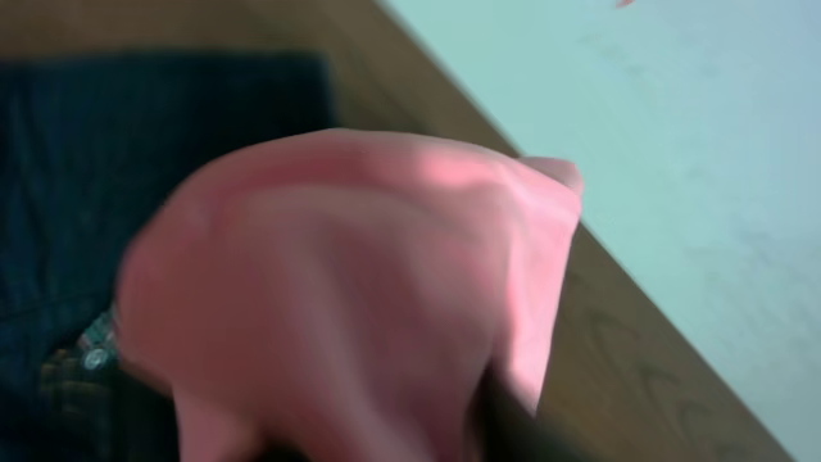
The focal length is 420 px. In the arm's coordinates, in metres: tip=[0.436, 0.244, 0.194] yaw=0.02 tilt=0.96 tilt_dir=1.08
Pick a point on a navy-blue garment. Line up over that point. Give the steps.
Navy-blue garment: at (118, 121)
Spot straight below the gripper: (214, 377)
Offset right in the picture ≈ -0.082 m
Offset up in the picture ≈ 0.151 m
Picture right, in the arm's axes = (cos(yaw), sin(yaw)) = (cos(0.02), sin(0.02)) = (1.000, 0.020)
Picture up, in the arm's axes = (-sin(yaw), cos(yaw)) = (-0.020, 1.000)
Move = offset right · picture right + offset up · picture up = -0.082 · (1.000, 0.020) + 0.151 · (-0.020, 1.000) = (-0.085, 0.149) m
Goal = tip + move = (0.436, 0.244) + (-0.085, 0.149) = (0.351, 0.393) m
Length of the move = √((-0.085)² + 0.149²) = 0.172 m
Lined up before the move (within 0.02 m)? 0.172 ≥ 0.02, so no
